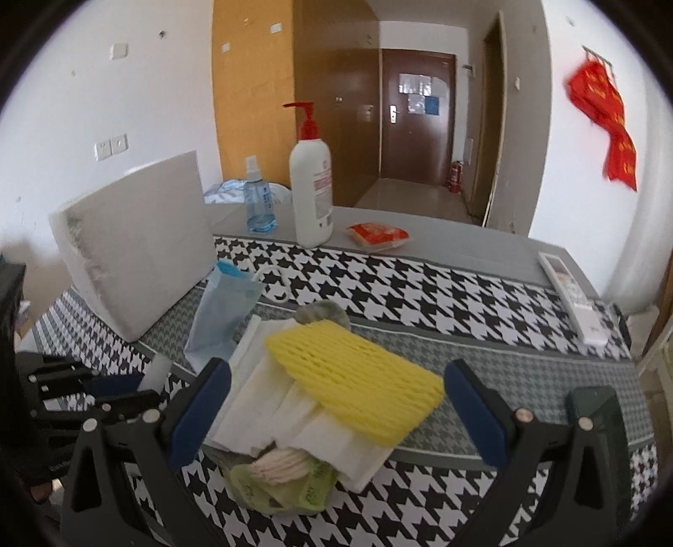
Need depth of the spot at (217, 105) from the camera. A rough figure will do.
47 in.
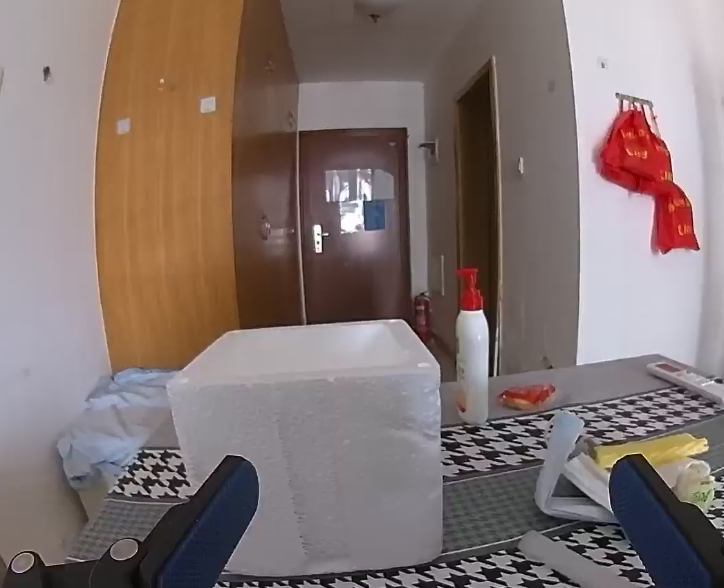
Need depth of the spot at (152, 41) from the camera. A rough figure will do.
53 in.
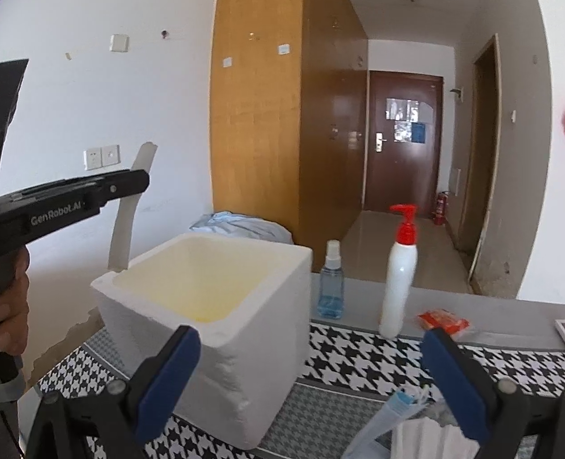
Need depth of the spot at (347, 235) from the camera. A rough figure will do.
114 in.
